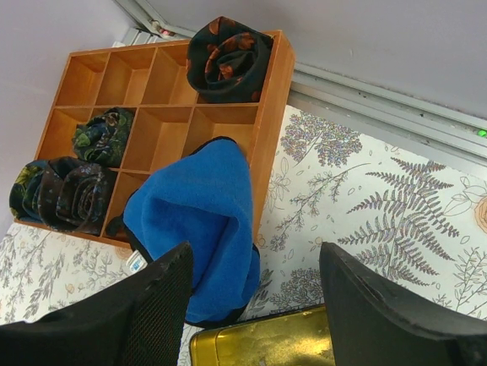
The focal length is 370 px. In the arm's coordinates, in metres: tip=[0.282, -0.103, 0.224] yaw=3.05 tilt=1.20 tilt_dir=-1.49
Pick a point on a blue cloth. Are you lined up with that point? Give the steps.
Blue cloth: pixel (189, 206)
Spot straight below the gripper: (356, 287)
Error right in the image ≈ -0.120 m
Error up in the image ≈ 0.066 m
Image right, in the arm's axes = (cos(yaw), sin(yaw)) = (cos(3.05), sin(3.05)) = (-0.996, 0.091)
Image up, in the arm's axes = (-sin(yaw), cos(yaw)) = (-0.091, -0.996)
Move = error right × image right + error up × image up = -0.120 × (-0.996, 0.091) + 0.066 × (-0.091, -0.996) = (0.114, -0.077) m
Goal = tip + move = (0.282, -0.103) + (0.114, -0.077) = (0.396, -0.180) m
Distance to move = √(0.114² + (-0.077)²) = 0.138 m
Lined up (within 0.02 m)? 0.138 ≥ 0.02, so no
